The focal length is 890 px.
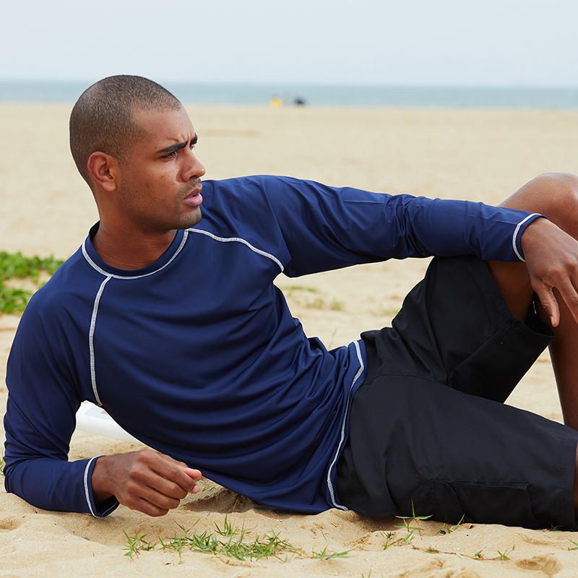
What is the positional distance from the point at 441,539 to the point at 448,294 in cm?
72

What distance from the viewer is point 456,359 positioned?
8.75 feet

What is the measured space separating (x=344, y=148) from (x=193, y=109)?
18475mm

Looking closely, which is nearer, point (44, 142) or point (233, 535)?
point (233, 535)

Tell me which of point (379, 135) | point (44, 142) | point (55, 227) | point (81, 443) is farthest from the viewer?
point (379, 135)

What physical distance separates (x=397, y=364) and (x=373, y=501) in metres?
0.42

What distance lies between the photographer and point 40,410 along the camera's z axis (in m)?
2.50

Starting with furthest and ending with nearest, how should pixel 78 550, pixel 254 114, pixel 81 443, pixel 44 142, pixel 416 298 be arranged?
pixel 254 114 → pixel 44 142 → pixel 81 443 → pixel 416 298 → pixel 78 550

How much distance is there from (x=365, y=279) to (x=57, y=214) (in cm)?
415

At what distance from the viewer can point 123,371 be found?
2.48 metres

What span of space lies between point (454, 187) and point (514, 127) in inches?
545

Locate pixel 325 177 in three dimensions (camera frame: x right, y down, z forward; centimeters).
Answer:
(52, -160, 1284)

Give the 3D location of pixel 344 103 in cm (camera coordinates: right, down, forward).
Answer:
(385, -1290, 6228)

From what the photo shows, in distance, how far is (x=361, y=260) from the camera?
9.03ft

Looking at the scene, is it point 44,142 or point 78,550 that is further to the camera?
point 44,142

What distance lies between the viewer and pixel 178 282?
2.53 meters

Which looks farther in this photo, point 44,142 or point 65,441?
point 44,142

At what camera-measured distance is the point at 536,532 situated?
2434 millimetres

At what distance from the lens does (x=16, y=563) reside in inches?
86.4

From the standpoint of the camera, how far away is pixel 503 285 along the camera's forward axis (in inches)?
104

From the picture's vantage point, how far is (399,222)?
2.67 metres

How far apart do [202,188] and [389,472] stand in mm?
997

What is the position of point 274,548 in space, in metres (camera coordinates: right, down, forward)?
(-0.04, 0.67, 2.33)
